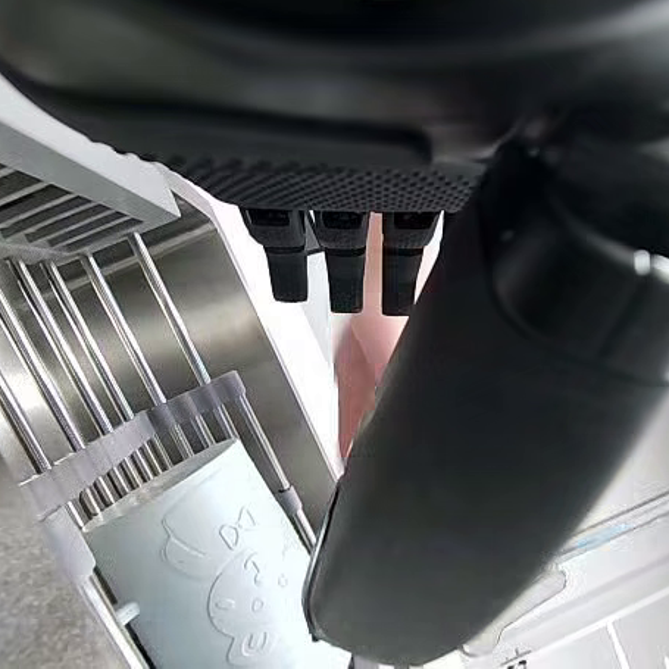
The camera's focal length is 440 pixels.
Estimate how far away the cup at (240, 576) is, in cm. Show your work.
Physical span ≈ 8.0 cm
Edges: (138, 637), (299, 542)
Apparent span = √((299 - 138)² + (637 - 542)²) = 187 px
Depth = focal length × physical span / apparent span = 440 × 8.0 / 187 = 18.8 cm
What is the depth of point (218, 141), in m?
0.05
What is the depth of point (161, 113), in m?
0.05
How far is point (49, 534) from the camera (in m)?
0.11
